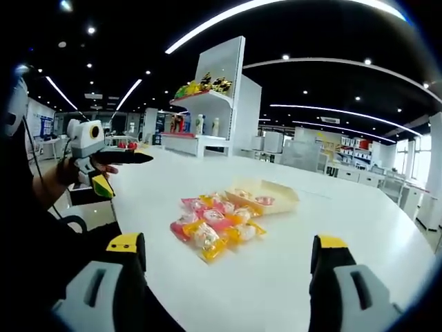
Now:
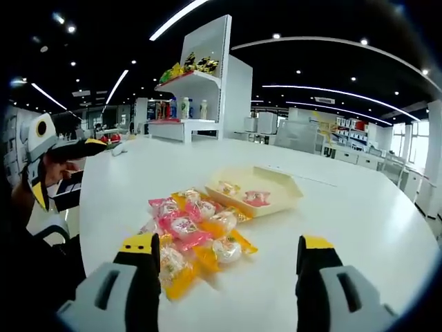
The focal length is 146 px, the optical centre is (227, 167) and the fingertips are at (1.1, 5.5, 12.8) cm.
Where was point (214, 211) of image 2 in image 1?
[233, 208]
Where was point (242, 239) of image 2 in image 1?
[255, 225]
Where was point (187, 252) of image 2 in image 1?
[218, 231]
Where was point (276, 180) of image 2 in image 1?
[280, 191]
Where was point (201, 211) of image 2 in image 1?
[225, 207]
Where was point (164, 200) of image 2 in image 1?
[194, 199]
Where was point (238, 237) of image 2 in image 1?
[253, 224]
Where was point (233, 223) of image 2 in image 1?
[248, 216]
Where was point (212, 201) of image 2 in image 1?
[231, 202]
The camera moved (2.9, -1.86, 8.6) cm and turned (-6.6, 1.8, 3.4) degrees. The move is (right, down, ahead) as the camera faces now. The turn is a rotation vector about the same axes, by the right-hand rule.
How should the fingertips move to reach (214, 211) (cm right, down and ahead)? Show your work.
In image 1: (233, 208)
Lens distortion: small
Corrected for the turn = (233, 208) rotated by (6.6, -1.8, -3.4) degrees = (230, 190)
Parallax in y = 190 − 211 = -21 px
Pixels from centre = 190 − 167 = 23 px
Depth = (focal length × move down − pixels from centre × move ahead) / parallax = (146 × (-1.86) − 23 × 8.6) / (-21) = (-271.56 − 197.8) / (-21) = -469.36 / (-21) = 22.4 cm
Right of the camera ≈ -2.1 cm
Down from the camera ≈ 7.1 cm
Offset = (right, down, depth) − fingertips = (-2.1, 7.1, 22.4) − (1.1, 5.5, 12.8) = (-3.2, 1.6, 9.6) cm
Between the fingers? no
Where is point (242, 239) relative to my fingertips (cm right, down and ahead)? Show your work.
In image 1: (255, 225)
Lens distortion: small
Corrected for the turn = (255, 225) rotated by (6.6, -1.8, -3.4) degrees = (252, 205)
Parallax in y = 205 − 239 = -34 px
Pixels from centre = 205 − 167 = 38 px
Depth = (focal length × move down − pixels from centre × move ahead) / parallax = (146 × (-1.86) − 38 × 8.6) / (-34) = (-271.56 − 326.8) / (-34) = -598.36 / (-34) = 17.6 cm
Right of the camera ≈ 2.0 cm
Down from the camera ≈ 9.6 cm
Offset = (right, down, depth) − fingertips = (2.0, 9.6, 17.6) − (1.1, 5.5, 12.8) = (0.9, 4.1, 4.8) cm
Between the fingers? no
